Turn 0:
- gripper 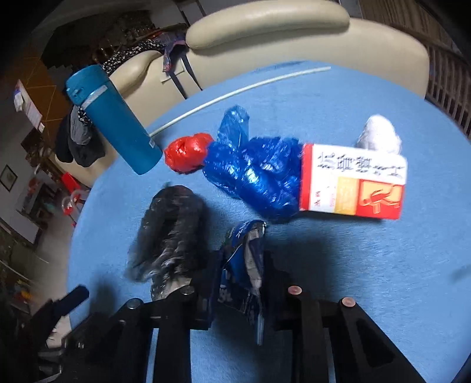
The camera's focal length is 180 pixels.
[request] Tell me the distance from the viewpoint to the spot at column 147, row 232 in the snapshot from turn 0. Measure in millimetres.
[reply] Measured from the camera, the spot at column 147, row 232 in the snapshot from turn 0 is 123 mm away.
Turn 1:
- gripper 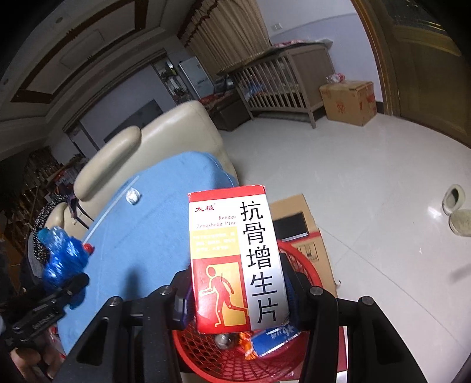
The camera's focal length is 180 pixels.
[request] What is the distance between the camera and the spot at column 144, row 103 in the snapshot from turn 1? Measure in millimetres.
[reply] The spot at column 144, row 103 in the snapshot from turn 1 lies at roughly 3680 mm from the camera.
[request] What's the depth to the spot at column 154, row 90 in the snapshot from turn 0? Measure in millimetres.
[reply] Looking through the camera, the spot at column 154, row 90 in the snapshot from turn 0 is about 544 mm away.
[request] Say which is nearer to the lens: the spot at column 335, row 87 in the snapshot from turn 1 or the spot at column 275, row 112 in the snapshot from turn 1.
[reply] Between the spot at column 335, row 87 in the snapshot from turn 1 and the spot at column 275, row 112 in the snapshot from turn 1, the one more in the foreground is the spot at column 335, row 87 in the snapshot from turn 1.
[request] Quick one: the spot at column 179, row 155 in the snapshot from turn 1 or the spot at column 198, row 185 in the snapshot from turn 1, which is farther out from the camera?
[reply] Comparing the spot at column 179, row 155 in the snapshot from turn 1 and the spot at column 198, row 185 in the snapshot from turn 1, the more distant object is the spot at column 179, row 155 in the snapshot from turn 1.
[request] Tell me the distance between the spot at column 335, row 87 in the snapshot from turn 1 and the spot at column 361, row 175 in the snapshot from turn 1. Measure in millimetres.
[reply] distance from the spot at column 335, row 87 in the snapshot from turn 1 to the spot at column 361, row 175 in the snapshot from turn 1 is roughly 1010 mm
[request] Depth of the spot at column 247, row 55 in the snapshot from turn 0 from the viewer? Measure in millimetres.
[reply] The spot at column 247, row 55 in the snapshot from turn 0 appears at a camera distance of 418 mm.
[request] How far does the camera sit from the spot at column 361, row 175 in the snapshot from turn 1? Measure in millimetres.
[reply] The camera is separated from the spot at column 361, row 175 in the snapshot from turn 1 by 976 mm.
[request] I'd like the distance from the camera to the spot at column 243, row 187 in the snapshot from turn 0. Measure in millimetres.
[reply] Judging by eye, the spot at column 243, row 187 in the snapshot from turn 0 is 136 mm from the camera.
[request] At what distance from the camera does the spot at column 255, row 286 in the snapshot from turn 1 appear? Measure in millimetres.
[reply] The estimated depth of the spot at column 255, row 286 in the snapshot from turn 1 from the camera is 84 mm.
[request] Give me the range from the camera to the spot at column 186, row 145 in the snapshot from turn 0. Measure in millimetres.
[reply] The spot at column 186, row 145 in the snapshot from turn 0 is at a depth of 209 mm.
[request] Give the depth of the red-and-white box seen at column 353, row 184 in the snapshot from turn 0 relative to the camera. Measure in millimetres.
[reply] The z-distance from the camera to the red-and-white box seen at column 353, row 184 in the snapshot from turn 0 is 104 mm.
